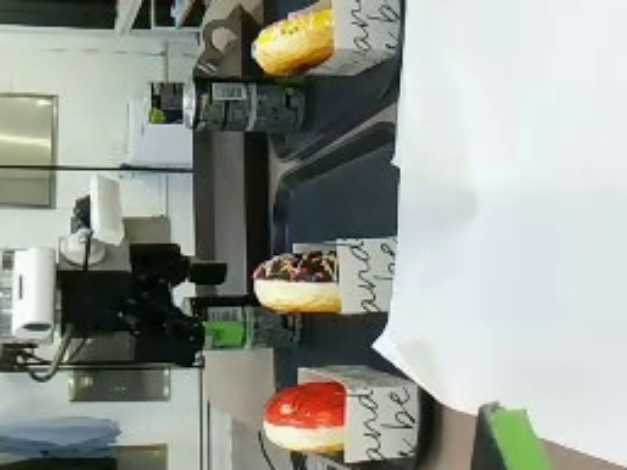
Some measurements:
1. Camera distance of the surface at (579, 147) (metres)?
0.396 metres
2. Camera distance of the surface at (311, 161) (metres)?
0.818 metres
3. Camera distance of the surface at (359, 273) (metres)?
0.611 metres
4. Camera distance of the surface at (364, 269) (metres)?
0.611 metres
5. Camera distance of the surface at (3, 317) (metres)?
0.728 metres
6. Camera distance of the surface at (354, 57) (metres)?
0.650 metres
